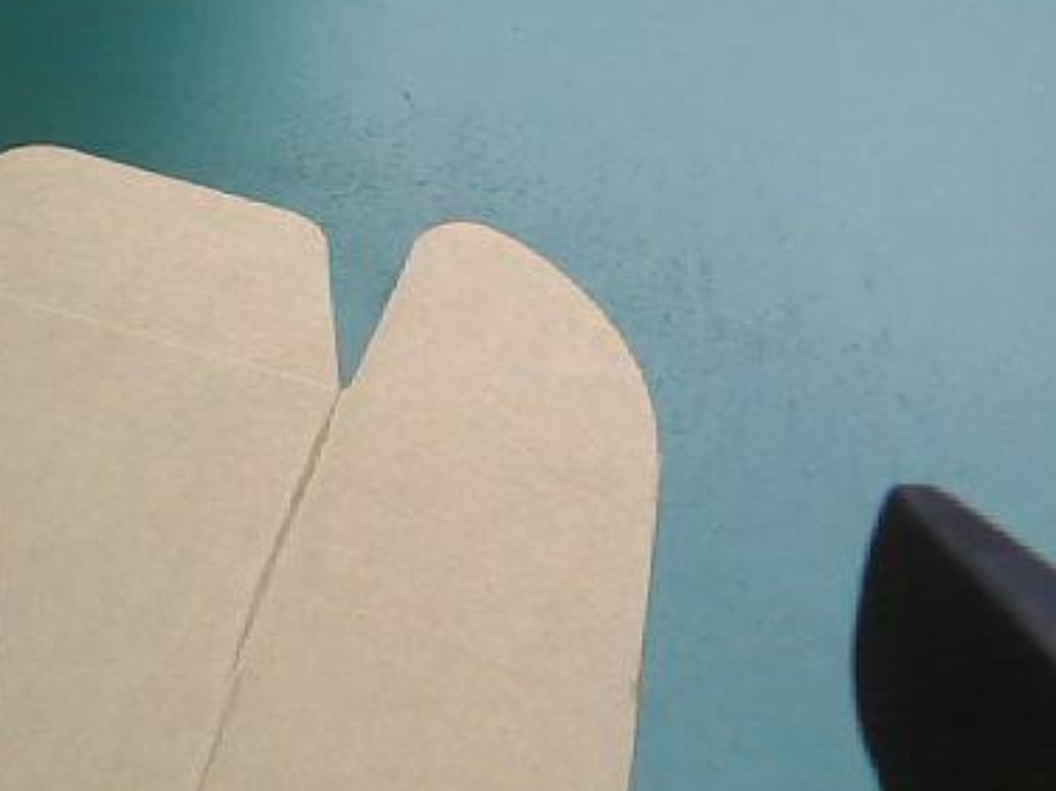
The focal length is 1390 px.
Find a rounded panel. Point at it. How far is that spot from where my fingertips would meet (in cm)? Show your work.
Where the fingertips would meet: pixel (425, 575), depth: about 12.2 cm
Rounded panel: pixel (443, 555), depth: about 38.4 cm
Ahead = object depth - fingertip depth = 38.4 - 12.2 = 26.2 cm
Right of the fingertips: about 0.8 cm
Down from the fingertips: about 6.3 cm
Straight-line distance = sqrt(ahead^2 + right^2 + down^2) = sqrt(26.2^2 + 0.8^2 + 6.3^2) = 27.0 cm
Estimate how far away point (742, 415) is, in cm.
44.5
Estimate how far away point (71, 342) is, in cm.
44.6
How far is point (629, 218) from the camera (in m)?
0.54
